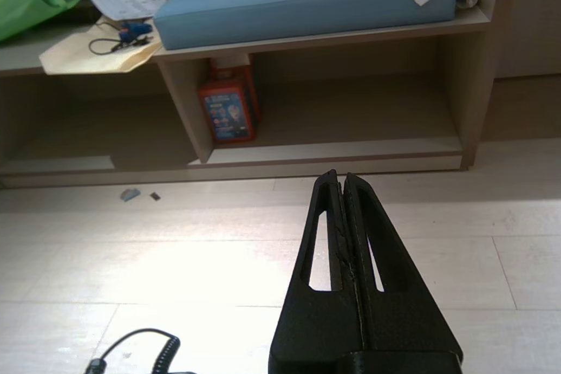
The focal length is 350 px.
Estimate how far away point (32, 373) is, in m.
0.748
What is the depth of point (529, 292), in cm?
76.6
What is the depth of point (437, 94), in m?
1.228
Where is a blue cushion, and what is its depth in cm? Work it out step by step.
Pixel: (196, 23)
Edges: (155, 24), (409, 24)
Span in pixels = 409 − 155 = 254 px
Physical span ≈ 60.2 cm
Depth = focal length × physical span ÷ span in pixels = 350 × 60.2 ÷ 254 = 83.0 cm
